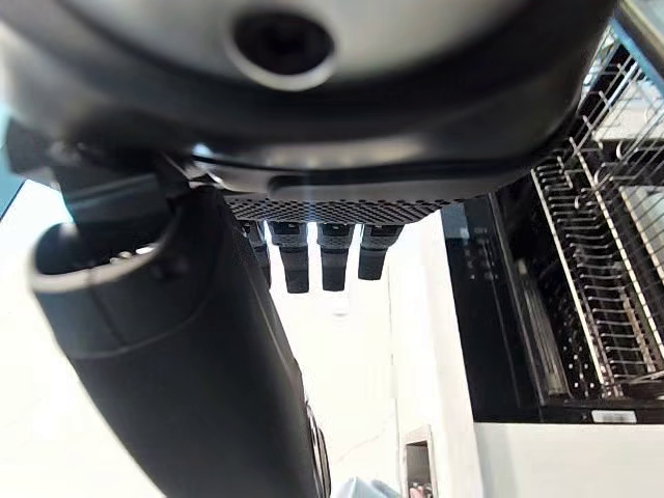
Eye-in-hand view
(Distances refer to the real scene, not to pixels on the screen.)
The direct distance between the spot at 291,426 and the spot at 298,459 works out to 0.4 inches.
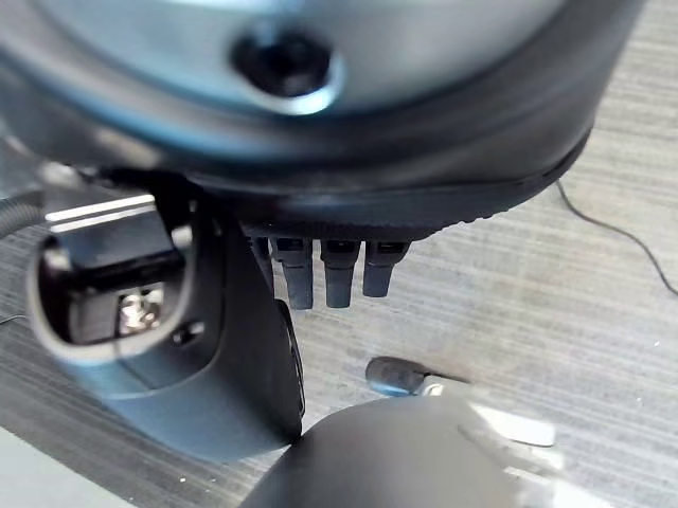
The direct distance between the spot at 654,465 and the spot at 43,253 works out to 29.0 inches.
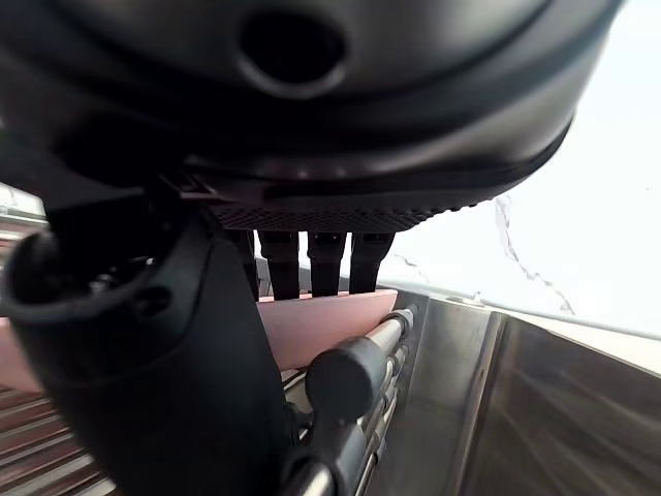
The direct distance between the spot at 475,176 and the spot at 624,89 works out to 15.3 inches.
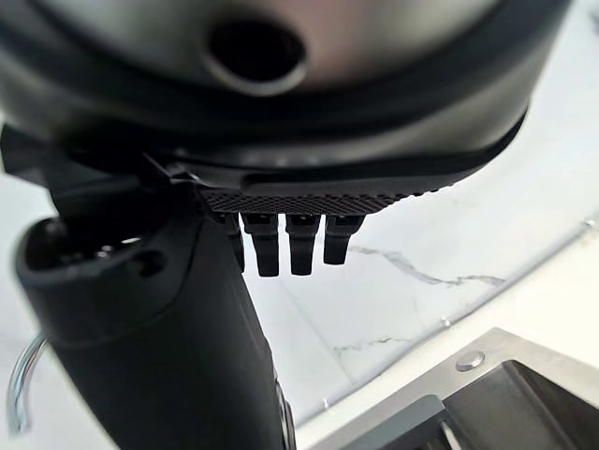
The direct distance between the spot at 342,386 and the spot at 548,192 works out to 16.7 inches.
